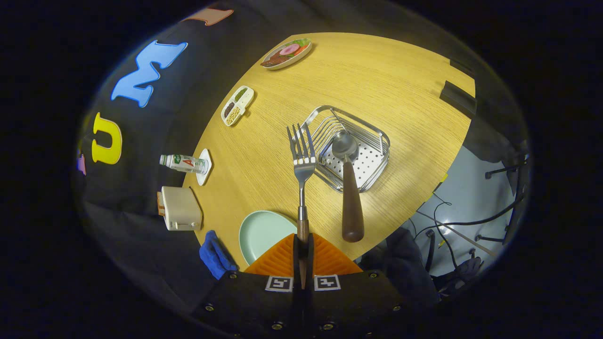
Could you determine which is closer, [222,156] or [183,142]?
[222,156]

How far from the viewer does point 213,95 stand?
1.767ft

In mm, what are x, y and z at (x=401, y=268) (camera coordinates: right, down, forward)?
(344, 381, 372)

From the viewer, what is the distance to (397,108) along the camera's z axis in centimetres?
20.9

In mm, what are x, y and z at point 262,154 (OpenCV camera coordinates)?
(-102, -59, 358)

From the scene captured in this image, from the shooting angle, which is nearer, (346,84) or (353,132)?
(353,132)

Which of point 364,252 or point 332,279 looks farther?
point 364,252

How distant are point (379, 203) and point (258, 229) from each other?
25.4cm

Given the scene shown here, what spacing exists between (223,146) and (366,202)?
1.615 feet

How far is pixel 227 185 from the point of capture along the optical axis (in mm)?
424

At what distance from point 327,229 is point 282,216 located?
0.080 metres

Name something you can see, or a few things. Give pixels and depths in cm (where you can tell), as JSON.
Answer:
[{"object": "counter", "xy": [386, 75], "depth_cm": 22.3}, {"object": "wire cutlery holder", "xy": [369, 163]}, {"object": "fork", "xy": [301, 160]}]

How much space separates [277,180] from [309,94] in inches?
9.38

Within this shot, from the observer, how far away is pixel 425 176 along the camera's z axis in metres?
0.174

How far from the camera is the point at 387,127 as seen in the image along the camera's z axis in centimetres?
21.8

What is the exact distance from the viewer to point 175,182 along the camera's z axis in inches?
27.43

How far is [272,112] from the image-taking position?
1.215 ft

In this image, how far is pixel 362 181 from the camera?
0.217 metres
